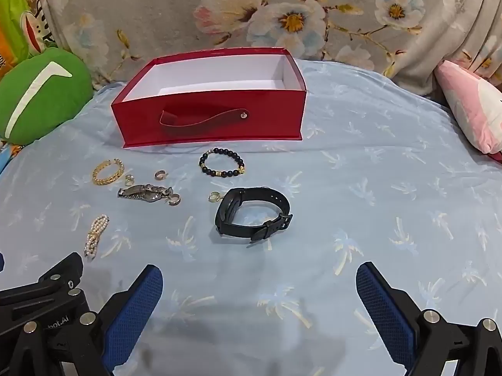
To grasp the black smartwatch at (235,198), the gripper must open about 3.3 inches.
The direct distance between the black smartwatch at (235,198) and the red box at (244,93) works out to 6.8 inches.
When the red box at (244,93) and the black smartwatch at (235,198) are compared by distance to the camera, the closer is the black smartwatch.
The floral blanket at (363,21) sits 19.1 inches from the camera.
